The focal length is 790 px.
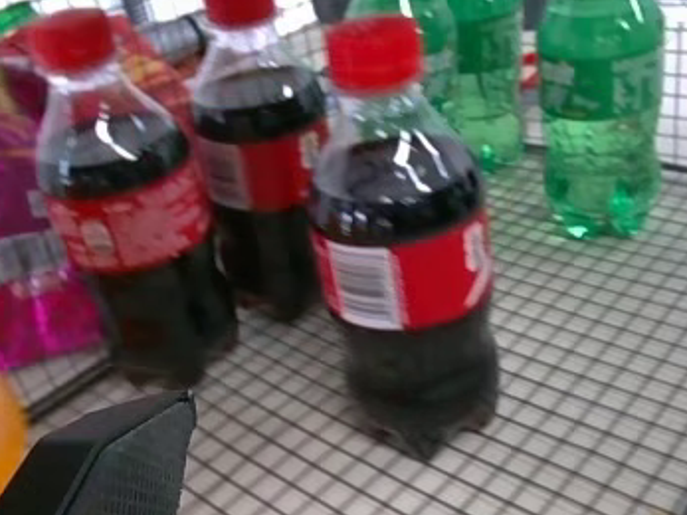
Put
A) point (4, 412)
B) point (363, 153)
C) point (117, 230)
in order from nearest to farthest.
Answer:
point (4, 412), point (363, 153), point (117, 230)

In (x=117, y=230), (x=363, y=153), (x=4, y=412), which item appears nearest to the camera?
(x=4, y=412)

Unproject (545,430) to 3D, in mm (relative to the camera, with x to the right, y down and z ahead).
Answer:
(79, 68, 295)

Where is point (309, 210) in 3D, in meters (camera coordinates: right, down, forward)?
(-0.012, -0.015, 0.274)

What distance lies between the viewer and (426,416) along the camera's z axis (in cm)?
28.8

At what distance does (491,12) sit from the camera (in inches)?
17.70

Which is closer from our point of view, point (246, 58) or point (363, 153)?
point (363, 153)

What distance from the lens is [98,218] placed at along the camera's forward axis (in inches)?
12.44

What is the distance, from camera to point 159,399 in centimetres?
9.7

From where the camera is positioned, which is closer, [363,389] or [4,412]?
[4,412]

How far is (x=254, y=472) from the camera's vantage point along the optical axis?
298 mm

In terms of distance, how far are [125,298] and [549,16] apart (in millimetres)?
236

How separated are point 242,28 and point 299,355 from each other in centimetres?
14.5

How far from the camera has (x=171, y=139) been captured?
0.325 metres

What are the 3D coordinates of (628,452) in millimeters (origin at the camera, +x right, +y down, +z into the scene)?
(106, 72, 276)

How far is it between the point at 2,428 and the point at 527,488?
0.178m

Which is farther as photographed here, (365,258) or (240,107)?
(240,107)

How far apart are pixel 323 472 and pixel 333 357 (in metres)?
0.073

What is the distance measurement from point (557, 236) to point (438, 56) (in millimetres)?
116

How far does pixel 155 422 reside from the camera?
0.294 ft

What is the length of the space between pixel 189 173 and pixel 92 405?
0.116 metres

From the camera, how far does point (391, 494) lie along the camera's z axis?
278 millimetres

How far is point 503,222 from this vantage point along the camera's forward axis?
1.456 feet
